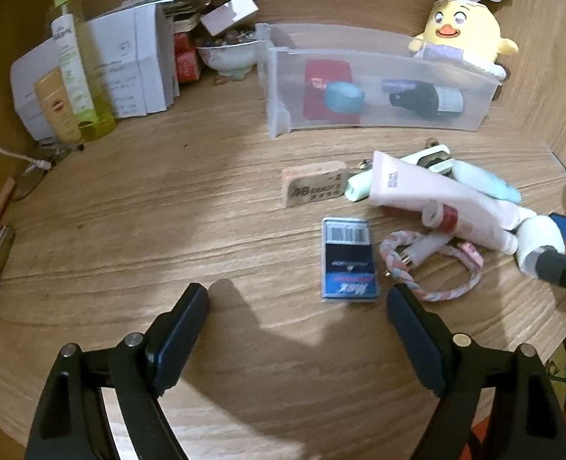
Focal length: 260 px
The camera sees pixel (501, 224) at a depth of 12.6cm.
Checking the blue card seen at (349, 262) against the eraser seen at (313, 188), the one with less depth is the blue card.
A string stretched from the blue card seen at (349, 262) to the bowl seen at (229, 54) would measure 29.4cm.
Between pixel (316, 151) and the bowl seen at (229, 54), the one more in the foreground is pixel (316, 151).
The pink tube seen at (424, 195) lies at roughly 13.1cm from the camera.
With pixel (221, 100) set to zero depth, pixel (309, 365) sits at -16.0cm.
